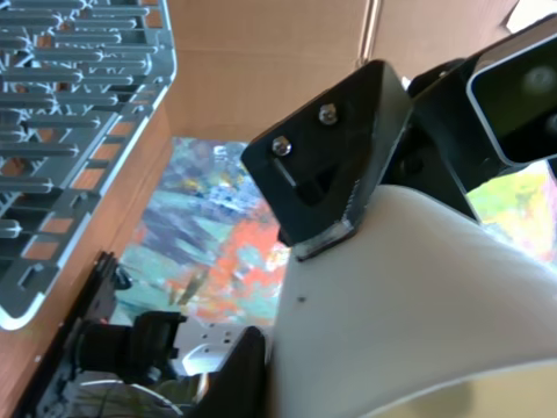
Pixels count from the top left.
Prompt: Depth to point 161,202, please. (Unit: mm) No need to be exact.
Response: Around 1083 mm.

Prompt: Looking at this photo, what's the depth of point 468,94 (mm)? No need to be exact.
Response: 144 mm from the camera.

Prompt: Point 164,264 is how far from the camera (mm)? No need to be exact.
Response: Estimated at 1238 mm.

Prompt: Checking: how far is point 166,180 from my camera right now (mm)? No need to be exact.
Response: It's 1033 mm away.

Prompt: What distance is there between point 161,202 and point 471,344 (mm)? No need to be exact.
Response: About 1097 mm.

